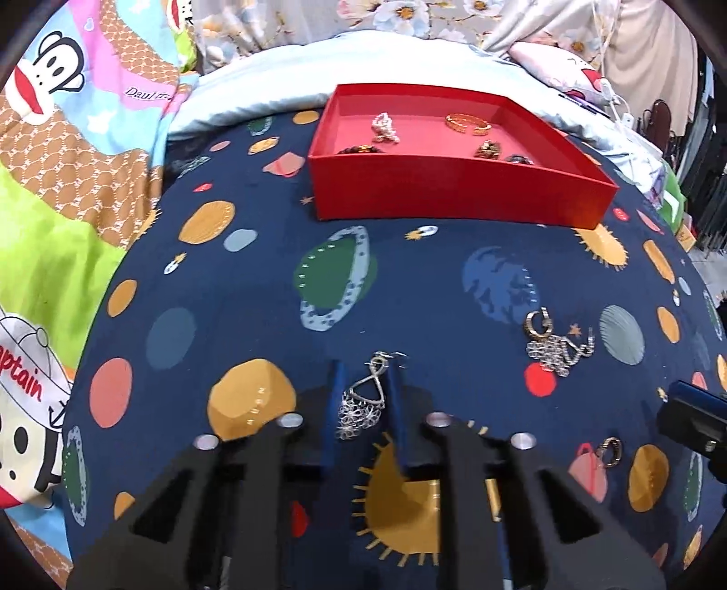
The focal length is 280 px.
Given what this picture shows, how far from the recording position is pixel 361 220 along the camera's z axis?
7.16 inches

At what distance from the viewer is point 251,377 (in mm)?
125

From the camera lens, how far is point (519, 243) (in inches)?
6.73

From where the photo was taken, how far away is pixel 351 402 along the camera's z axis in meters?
0.118

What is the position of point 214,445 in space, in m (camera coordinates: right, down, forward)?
(-0.043, 0.043, 0.063)

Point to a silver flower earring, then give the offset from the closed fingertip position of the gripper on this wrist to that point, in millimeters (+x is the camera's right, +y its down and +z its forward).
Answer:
(361,402), offset (-1, 13, -13)

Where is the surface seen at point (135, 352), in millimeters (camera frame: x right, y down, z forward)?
(-144, 36, 130)

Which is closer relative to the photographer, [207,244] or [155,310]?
[155,310]

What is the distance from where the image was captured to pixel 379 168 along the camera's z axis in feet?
0.494

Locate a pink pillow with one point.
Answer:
[559,64]

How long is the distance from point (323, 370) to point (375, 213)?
0.352ft

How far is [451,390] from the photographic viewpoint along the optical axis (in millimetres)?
120

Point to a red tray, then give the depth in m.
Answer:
[455, 191], 0.163 m

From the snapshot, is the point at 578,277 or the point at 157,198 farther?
the point at 157,198

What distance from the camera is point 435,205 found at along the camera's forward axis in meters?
0.173

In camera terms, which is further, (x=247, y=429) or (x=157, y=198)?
(x=157, y=198)

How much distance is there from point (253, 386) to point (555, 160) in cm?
33.2

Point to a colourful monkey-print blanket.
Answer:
[59, 191]

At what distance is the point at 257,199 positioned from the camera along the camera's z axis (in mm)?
210

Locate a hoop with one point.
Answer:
[532, 331]

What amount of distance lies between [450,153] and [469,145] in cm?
4.2

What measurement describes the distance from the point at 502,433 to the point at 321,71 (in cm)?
58.5
